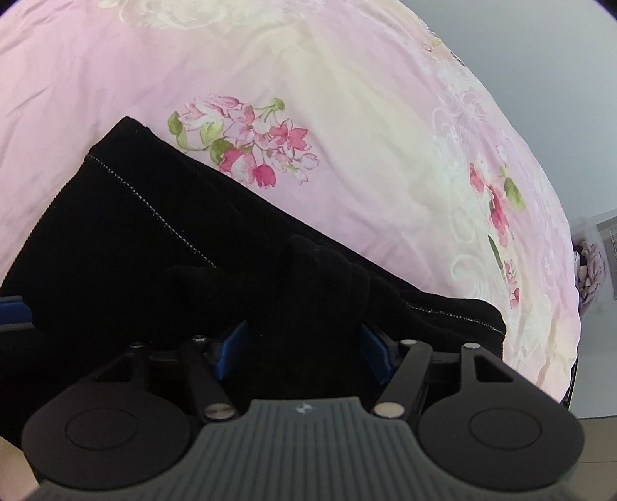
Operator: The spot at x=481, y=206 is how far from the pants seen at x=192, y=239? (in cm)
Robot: 32.4
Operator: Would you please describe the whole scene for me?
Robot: A dark gripper with blue parts reaches over a piece of black cloth with light stitching, which lies bunched up on a pale pink and cream floral fabric. To the right, past the edge of the floral fabric, there is a plain greyish surface, with something pale and crumpled near the right edge of the photo.
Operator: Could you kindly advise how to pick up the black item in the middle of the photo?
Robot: Pinch a raised fold of the black cloth between the fingers and lift it gently, taking care not to catch the floral fabric underneath.
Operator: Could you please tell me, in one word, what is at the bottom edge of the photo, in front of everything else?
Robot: Gripper
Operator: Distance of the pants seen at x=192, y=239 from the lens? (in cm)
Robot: 14.7
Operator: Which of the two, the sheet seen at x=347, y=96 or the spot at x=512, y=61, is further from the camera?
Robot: spot at x=512, y=61
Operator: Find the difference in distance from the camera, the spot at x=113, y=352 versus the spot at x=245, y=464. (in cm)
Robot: 7.4
